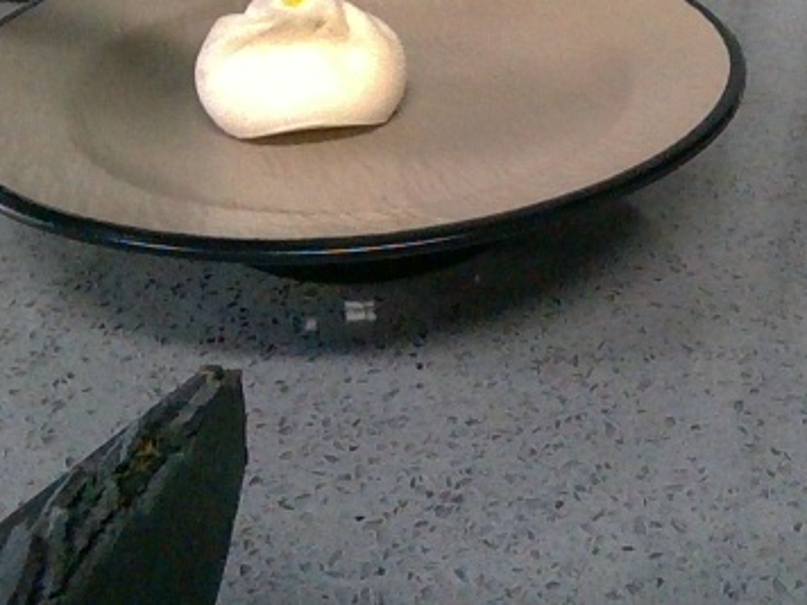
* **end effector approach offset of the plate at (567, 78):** 19.7 centimetres
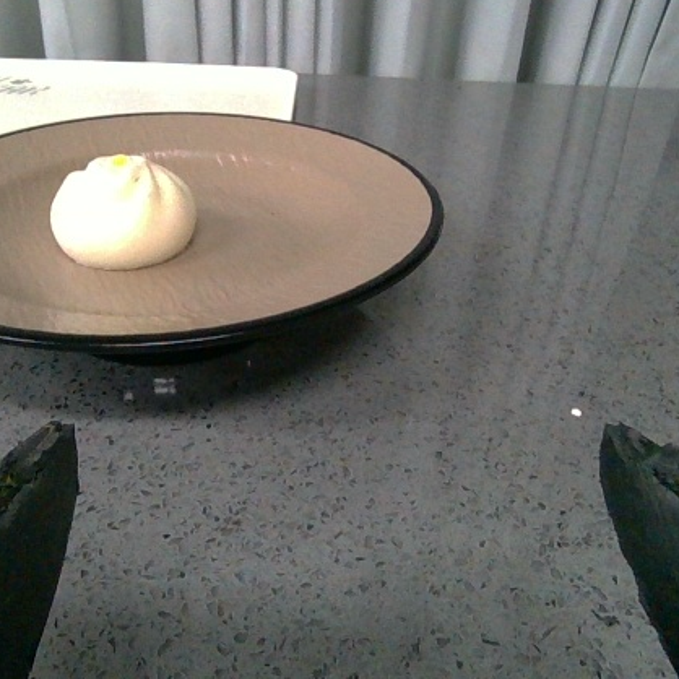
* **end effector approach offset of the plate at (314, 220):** 19.4 centimetres
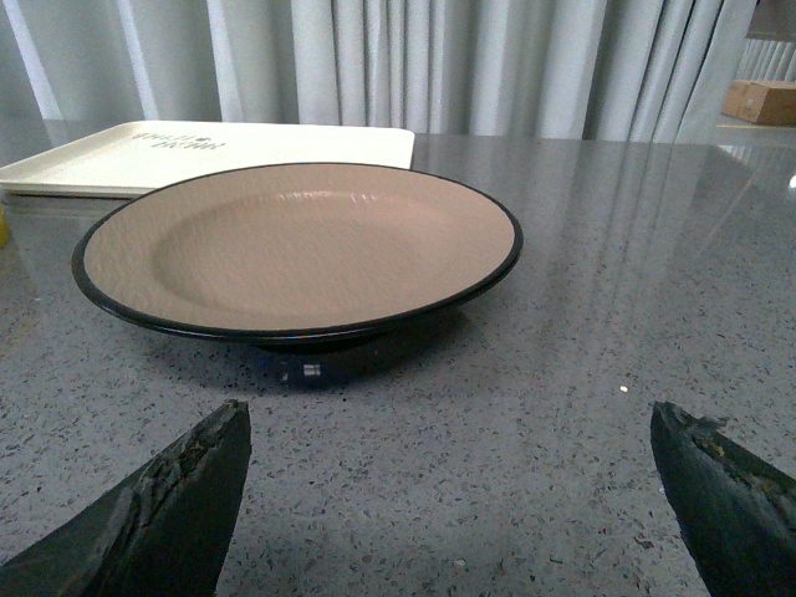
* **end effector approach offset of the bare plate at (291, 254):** 19.6 centimetres
